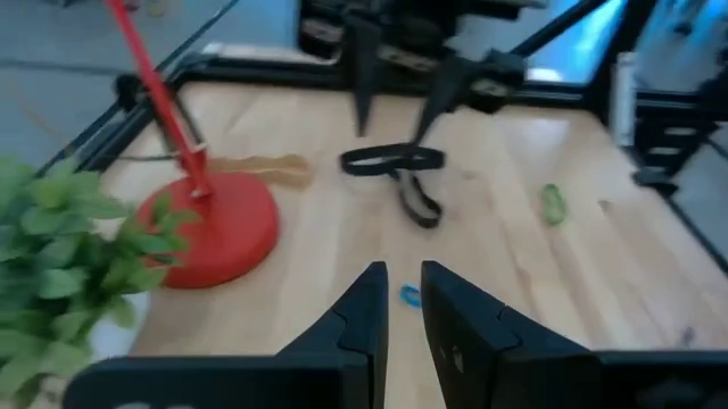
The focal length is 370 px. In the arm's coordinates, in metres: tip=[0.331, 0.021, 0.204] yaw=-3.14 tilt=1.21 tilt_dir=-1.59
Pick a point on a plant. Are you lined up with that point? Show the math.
Plant: pixel (72, 270)
Going straight down, the gripper lands: below the picture
Error right in the picture ≈ -0.171 m
Error up in the picture ≈ 0.061 m
Picture right, in the arm's axes = (cos(yaw), sin(yaw)) = (cos(-3.14), sin(-3.14)) = (-1.000, -0.002)
Picture up, in the arm's axes = (-sin(yaw), cos(yaw)) = (0.002, -1.000)
Move = error right × picture right + error up × picture up = -0.171 × (-1.000, -0.002) + 0.061 × (0.002, -1.000) = (0.171, -0.061) m
Goal = tip + move = (0.331, 0.021) + (0.171, -0.061) = (0.502, -0.040) m
Length of the move = √(0.171² + (-0.061)²) = 0.182 m
Lined up (within 0.02 m)? 0.182 ≥ 0.02, so no
